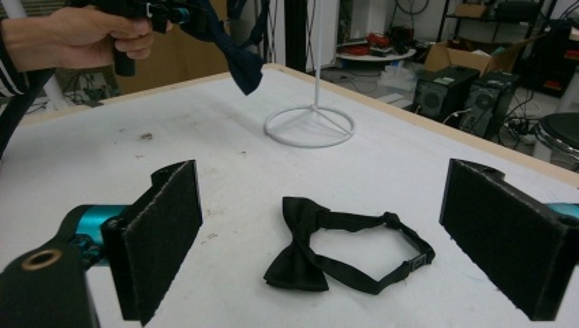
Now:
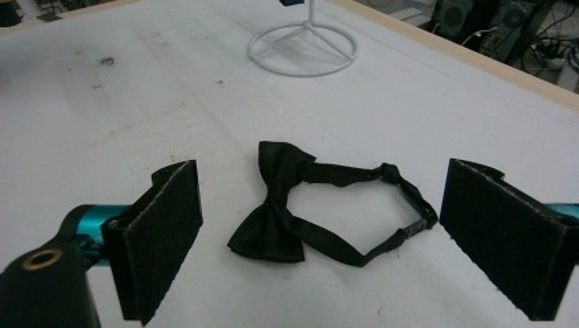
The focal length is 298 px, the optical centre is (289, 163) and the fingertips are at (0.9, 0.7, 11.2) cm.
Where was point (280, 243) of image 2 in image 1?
[307, 274]
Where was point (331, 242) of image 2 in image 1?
[349, 273]
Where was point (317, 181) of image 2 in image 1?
[333, 227]
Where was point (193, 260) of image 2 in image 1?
[233, 292]
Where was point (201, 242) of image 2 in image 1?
[239, 278]
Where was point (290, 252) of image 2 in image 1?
[316, 281]
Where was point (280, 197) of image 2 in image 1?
[304, 238]
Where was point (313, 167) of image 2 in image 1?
[329, 215]
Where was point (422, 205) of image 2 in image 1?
[421, 244]
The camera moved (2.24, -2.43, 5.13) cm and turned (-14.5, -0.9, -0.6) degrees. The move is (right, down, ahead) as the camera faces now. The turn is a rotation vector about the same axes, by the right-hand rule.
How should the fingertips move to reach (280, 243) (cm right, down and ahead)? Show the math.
Same point in image 1: (307, 274)
Lens distortion: small
With the camera's turn undone = (307, 274) rotated by (14.5, 0.9, 0.6) degrees = (310, 194)
Disparity in y = 194 - 243 = -49 px
Pixels from centre = 194 - 163 = 31 px
Depth = (focal length * move down - pixels from centre * move ahead) / disparity = (298 * (-2.43) - 31 * 5.13) / (-49) = (-724.14 - 159.03) / (-49) = -883.17 / (-49) = 18.0 cm
Right of the camera = (x - centre x) * depth / focal length = (280 - 289) * 18.0 / 298 = -0.5 cm
Down from the camera = (y - centre y) * depth / focal length = (243 - 163) * 18.0 / 298 = 4.8 cm
From the fingertips = (right, down, depth) - fingertips = (-0.5, 4.8, 18.0) - (0.9, 0.7, 11.2) = (-1.4, 4.1, 6.8) cm
Between the fingers? no
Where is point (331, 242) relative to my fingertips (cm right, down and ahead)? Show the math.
Same point in image 1: (349, 273)
Lens distortion: small
With the camera's turn undone = (349, 273) rotated by (14.5, 0.9, 0.6) degrees = (350, 194)
Disparity in y = 194 - 242 = -48 px
Pixels from centre = 194 - 163 = 31 px
Depth = (focal length * move down - pixels from centre * move ahead) / disparity = (298 * (-2.43) - 31 * 5.13) / (-48) = (-724.14 - 159.03) / (-48) = -883.17 / (-48) = 18.4 cm
Right of the camera = (x - centre x) * depth / focal length = (331 - 289) * 18.4 / 298 = 2.6 cm
Down from the camera = (y - centre y) * depth / focal length = (242 - 163) * 18.4 / 298 = 4.9 cm
From the fingertips = (right, down, depth) - fingertips = (2.6, 4.9, 18.4) - (0.9, 0.7, 11.2) = (1.7, 4.2, 7.2) cm
Between the fingers? no
